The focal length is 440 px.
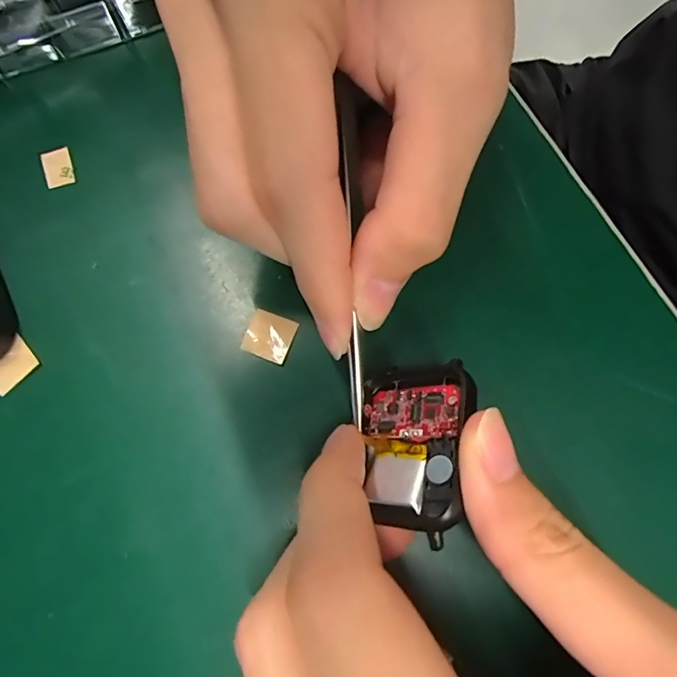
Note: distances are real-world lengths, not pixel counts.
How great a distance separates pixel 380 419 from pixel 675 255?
0.27 meters

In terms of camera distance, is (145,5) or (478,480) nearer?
(478,480)

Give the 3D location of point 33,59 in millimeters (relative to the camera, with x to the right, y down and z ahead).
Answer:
(-117, -107, 167)

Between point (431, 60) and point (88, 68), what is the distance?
5.96 inches

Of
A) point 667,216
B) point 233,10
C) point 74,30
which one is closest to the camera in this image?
point 233,10

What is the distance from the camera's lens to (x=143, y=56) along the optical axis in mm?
181

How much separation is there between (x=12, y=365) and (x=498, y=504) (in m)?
0.15

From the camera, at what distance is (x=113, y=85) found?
0.609 ft

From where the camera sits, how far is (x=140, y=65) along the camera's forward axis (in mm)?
183

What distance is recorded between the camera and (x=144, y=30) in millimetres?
174

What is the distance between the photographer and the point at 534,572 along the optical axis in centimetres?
9.0

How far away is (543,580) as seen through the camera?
89mm

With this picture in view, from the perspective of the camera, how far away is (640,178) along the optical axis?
30.2 centimetres

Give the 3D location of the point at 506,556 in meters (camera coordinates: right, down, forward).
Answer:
(0.036, 0.047, 0.093)

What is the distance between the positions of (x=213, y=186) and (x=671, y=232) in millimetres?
301

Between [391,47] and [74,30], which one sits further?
[74,30]

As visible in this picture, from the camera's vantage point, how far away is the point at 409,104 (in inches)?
4.16

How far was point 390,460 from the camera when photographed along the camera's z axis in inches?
4.74

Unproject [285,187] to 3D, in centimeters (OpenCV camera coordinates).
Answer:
(-1.2, -3.4, 9.8)

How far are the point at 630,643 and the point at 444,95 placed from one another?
0.392 ft

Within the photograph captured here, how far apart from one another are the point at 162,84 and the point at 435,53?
0.14 meters

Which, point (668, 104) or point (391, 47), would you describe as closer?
point (391, 47)

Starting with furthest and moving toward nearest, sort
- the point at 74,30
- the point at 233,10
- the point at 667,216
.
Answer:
the point at 667,216, the point at 74,30, the point at 233,10
